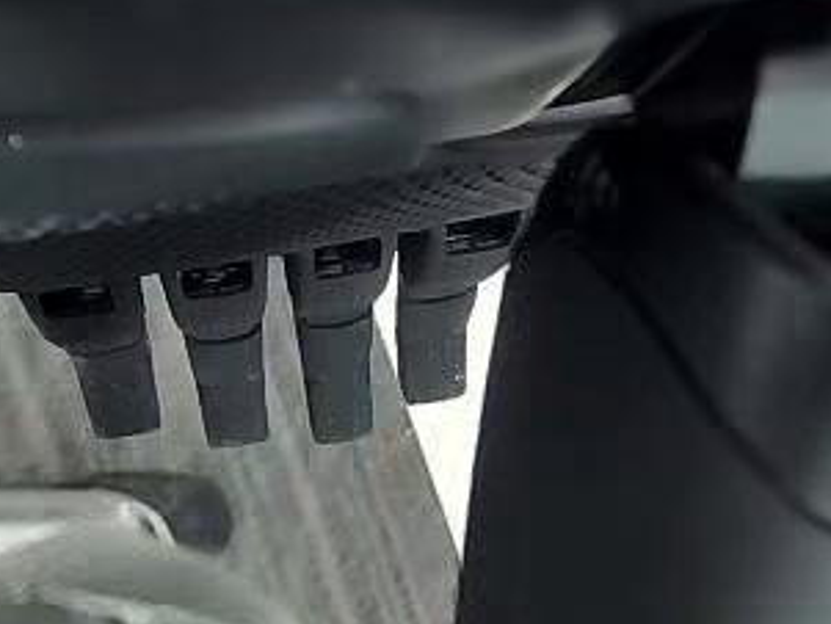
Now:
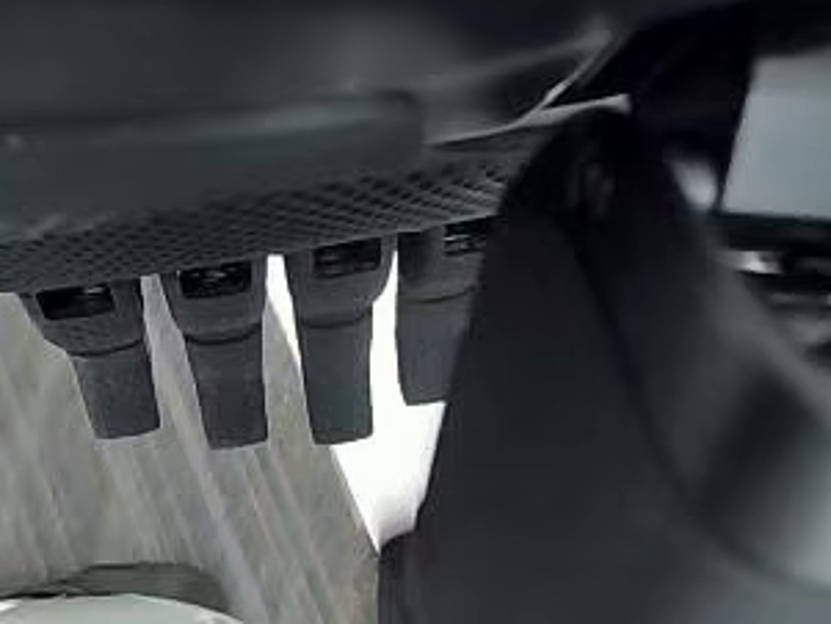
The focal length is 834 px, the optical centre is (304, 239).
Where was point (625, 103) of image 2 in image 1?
on the gripper
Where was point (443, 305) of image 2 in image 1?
on the gripper
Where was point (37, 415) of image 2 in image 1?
hidden
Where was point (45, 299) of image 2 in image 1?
on the gripper
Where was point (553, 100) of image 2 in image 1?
on the gripper
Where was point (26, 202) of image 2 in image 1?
on the gripper
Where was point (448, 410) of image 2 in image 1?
on the gripper
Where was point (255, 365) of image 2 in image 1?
on the gripper
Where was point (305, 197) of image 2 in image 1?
on the gripper
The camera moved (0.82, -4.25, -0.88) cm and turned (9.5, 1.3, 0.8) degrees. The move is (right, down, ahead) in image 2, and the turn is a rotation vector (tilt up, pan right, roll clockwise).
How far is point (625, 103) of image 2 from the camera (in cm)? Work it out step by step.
Same point in image 1: it moves with the camera, so can't triangulate
Depth by eye: about 6.2 cm
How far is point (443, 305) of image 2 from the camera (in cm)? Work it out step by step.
Same point in image 1: it moves with the camera, so can't triangulate
Depth by eye: about 13.9 cm
